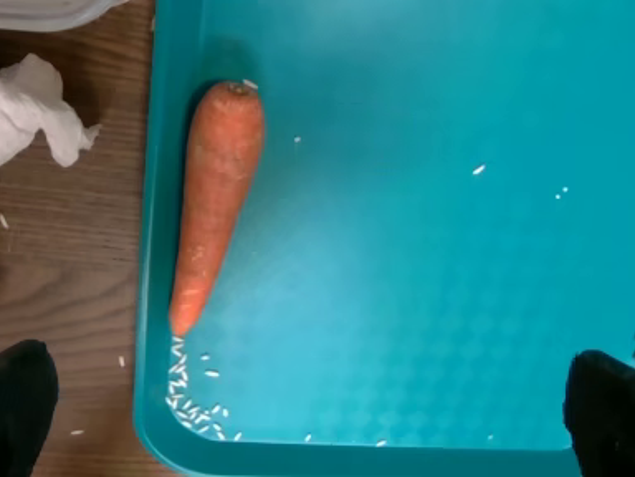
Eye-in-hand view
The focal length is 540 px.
(1) I'm trying to figure out the layout here. Is the teal tray at pixel x=500, y=38 on the left or the right of the orange carrot in the photo?
Solution: right
(2) Moving 8.3 inches along the pointing direction, do the gripper's fingertips overshoot the teal tray at pixel x=500, y=38? Reply YES or NO.
Solution: YES
(3) Should the orange carrot go down or up in the frame in order to reach the teal tray at pixel x=500, y=38?
Solution: up
(4) If the gripper moves 2 inches straight forward, do its fingertips overshoot the position level with the orange carrot? Reply YES or NO.
Solution: NO
